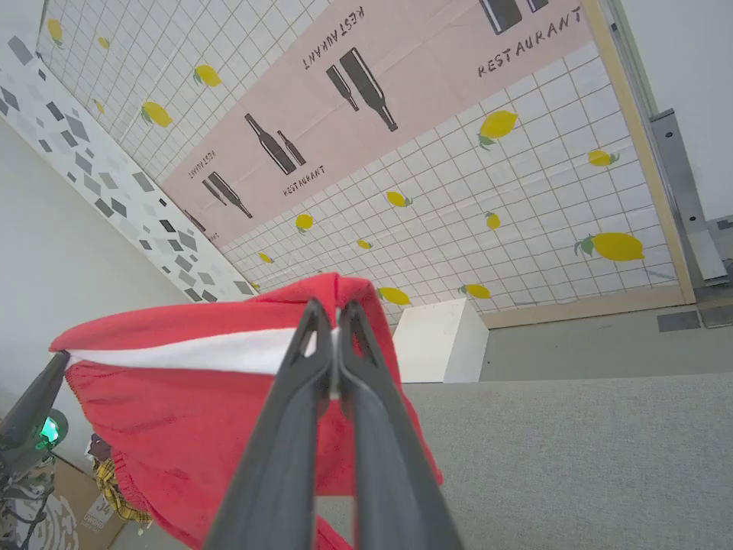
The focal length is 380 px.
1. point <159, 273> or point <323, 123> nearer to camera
point <323, 123>
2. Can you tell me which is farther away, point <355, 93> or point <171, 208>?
point <171, 208>
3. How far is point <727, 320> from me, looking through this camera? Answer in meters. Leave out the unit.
0.797
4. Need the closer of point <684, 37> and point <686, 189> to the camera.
point <684, 37>
